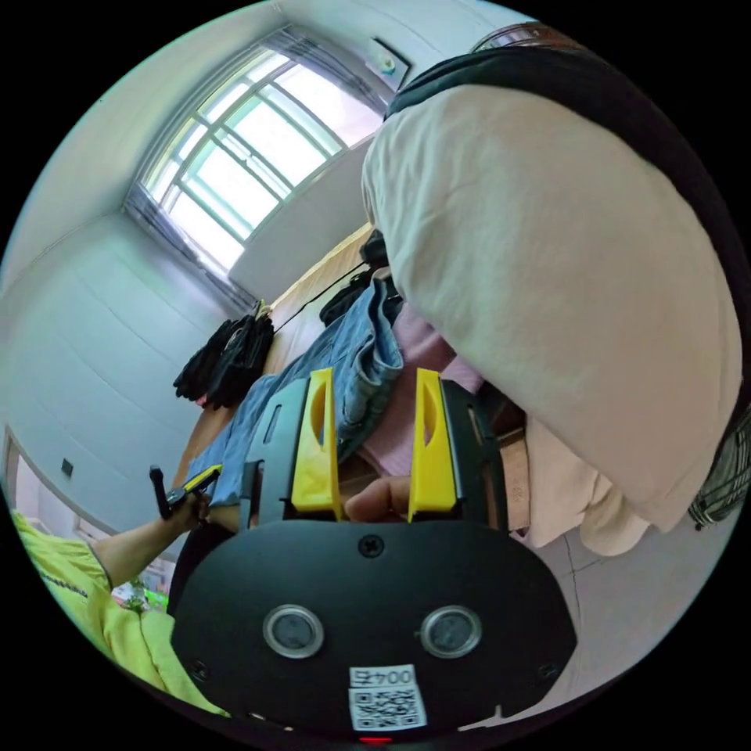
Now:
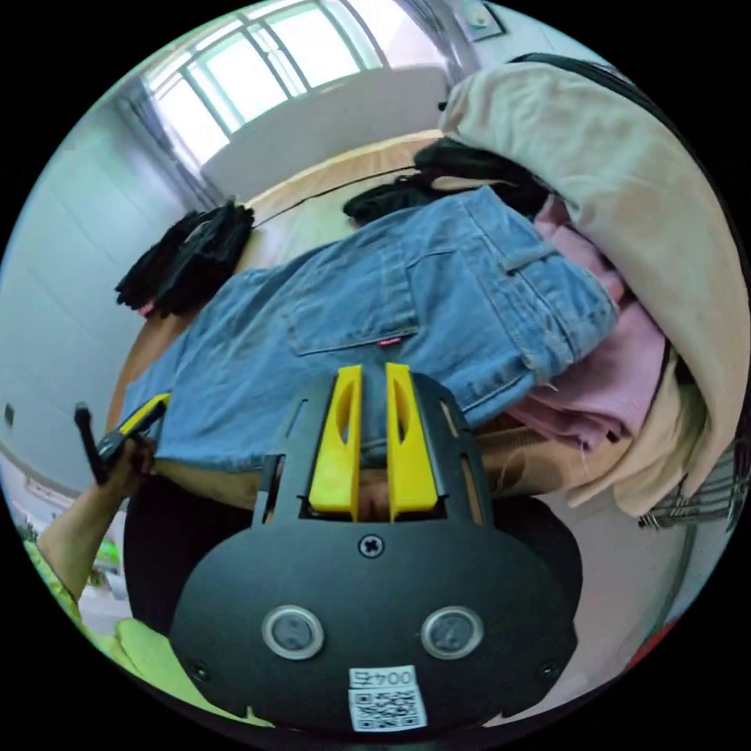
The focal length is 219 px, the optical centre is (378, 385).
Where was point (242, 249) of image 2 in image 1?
[267, 354]
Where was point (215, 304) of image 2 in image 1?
[248, 402]
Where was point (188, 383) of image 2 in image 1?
[232, 457]
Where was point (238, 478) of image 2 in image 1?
hidden
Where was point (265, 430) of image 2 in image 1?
hidden
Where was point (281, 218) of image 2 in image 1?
[291, 324]
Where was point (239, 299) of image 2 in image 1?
[260, 398]
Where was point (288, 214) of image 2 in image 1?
[295, 320]
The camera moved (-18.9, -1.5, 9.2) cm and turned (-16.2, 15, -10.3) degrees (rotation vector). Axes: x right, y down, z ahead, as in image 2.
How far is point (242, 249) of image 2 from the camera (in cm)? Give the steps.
Match in image 1: (267, 354)
Lens distortion: too large to triangulate
Depth ≈ 55.6 cm
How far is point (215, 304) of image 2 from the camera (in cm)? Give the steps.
Match in image 1: (248, 402)
Lens distortion: too large to triangulate
Depth ≈ 38.7 cm
